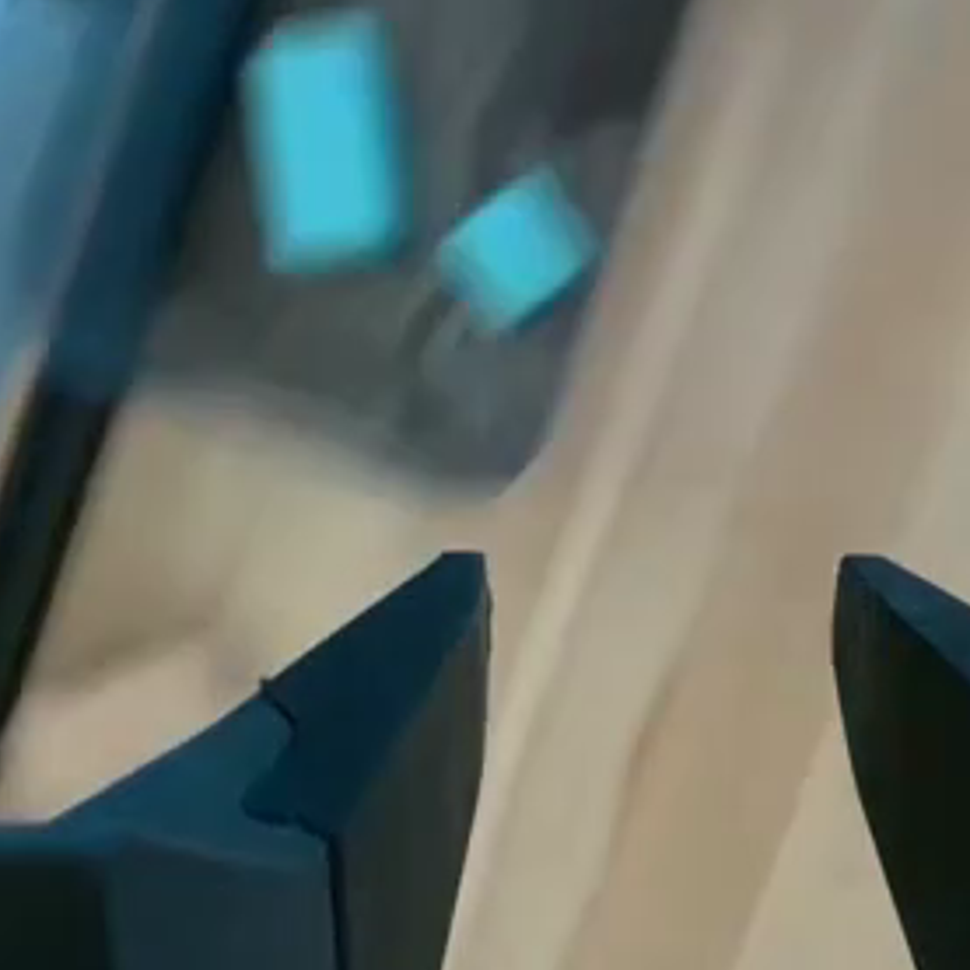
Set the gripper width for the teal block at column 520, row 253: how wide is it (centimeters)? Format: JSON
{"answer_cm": 4.0}
